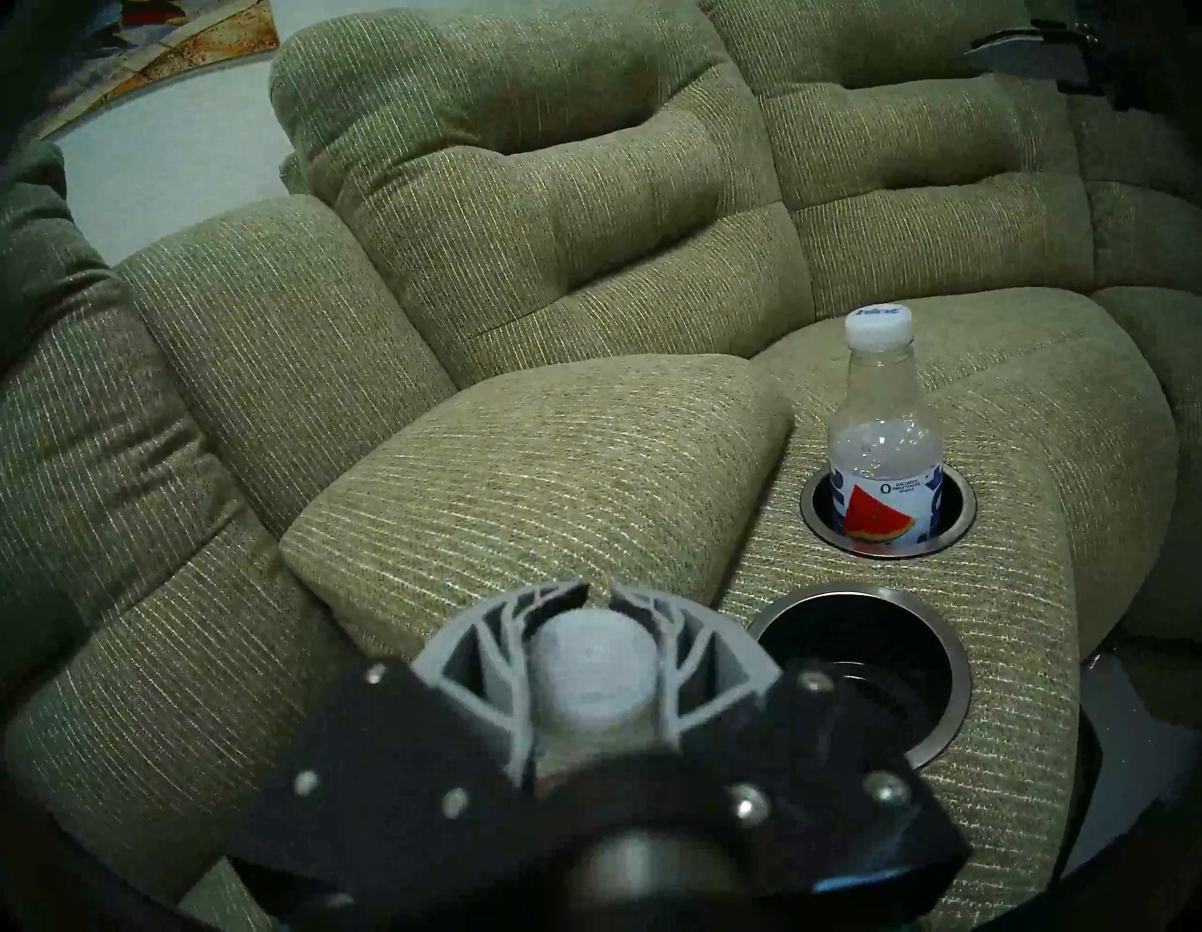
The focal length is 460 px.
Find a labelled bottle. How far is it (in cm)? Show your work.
Pixel: (886, 435)
Edge pixels: (827, 426), (939, 423)
Size in the image = sqrt((939 - 827)**2 + (426 - 423)**2) = 112 px
Real size ~ 6.2 cm
Depth = focal length * real size / size in the image = 460 * 6.2 / 112 = 25.5 cm
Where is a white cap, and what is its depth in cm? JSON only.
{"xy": [594, 661], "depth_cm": 9.3}
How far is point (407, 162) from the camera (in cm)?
49.7
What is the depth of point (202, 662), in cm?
27.8
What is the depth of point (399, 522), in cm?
27.5
